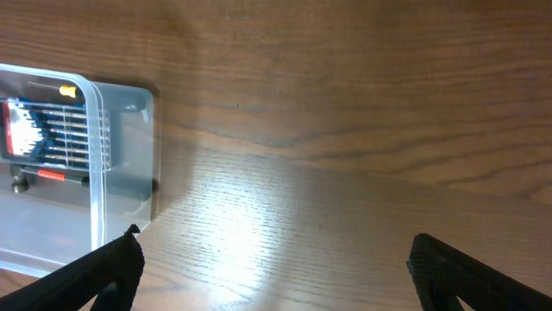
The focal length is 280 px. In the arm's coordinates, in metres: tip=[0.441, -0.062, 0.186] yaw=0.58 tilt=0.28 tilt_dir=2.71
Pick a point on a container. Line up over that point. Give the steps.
Container: at (64, 217)
Spot straight below the gripper: (304, 152)
Error right in the image ~ -0.308 m
Error up in the image ~ -0.098 m
Image right, in the arm's axes = (cos(yaw), sin(yaw)) = (cos(0.58), sin(0.58)) = (0.836, 0.548)
Image up, in the arm's axes = (-sin(yaw), cos(yaw)) = (-0.548, 0.836)
Move = error right * image right + error up * image up = -0.308 * (0.836, 0.548) + (-0.098) * (-0.548, 0.836) = (-0.204, -0.251) m
Goal = tip + move = (0.441, -0.062) + (-0.204, -0.251) = (0.237, -0.313) m
Length of the move = sqrt((-0.204)**2 + (-0.251)**2) = 0.323 m
Lined up before the move (within 0.02 m)? 0.323 >= 0.02, so no
